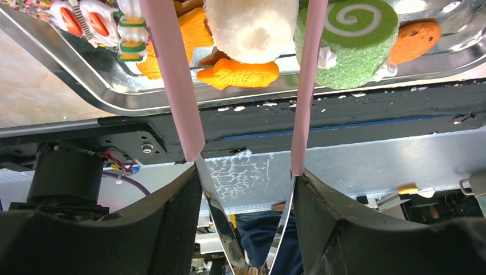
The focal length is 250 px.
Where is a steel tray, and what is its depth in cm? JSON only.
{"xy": [127, 94], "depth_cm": 21.8}
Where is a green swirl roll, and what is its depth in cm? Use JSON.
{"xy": [360, 32], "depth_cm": 14.1}
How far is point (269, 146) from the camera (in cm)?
33.9
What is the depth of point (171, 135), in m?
0.291
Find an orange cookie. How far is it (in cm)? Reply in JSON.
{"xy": [419, 35], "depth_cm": 18.0}
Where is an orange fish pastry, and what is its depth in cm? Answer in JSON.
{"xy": [233, 74], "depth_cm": 18.5}
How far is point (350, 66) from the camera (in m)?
0.145
